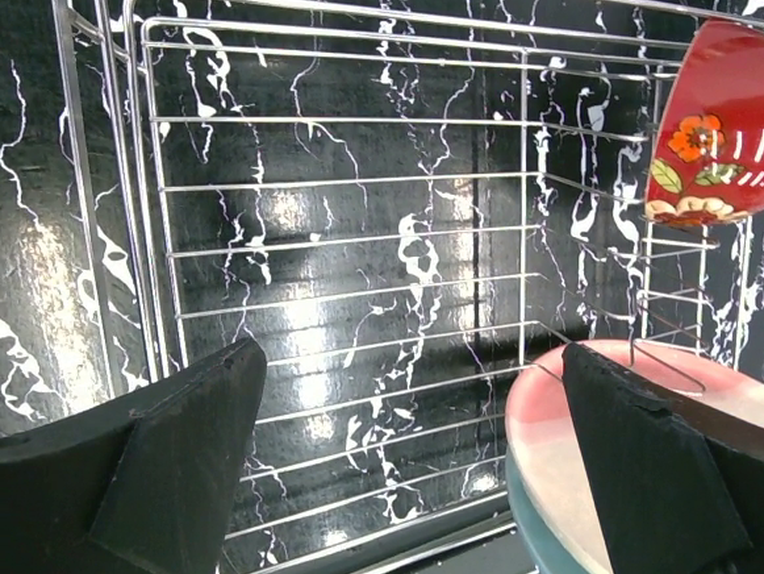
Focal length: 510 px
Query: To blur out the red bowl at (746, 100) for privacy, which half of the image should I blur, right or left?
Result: Right
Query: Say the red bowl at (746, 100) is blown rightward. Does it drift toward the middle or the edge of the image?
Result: The edge
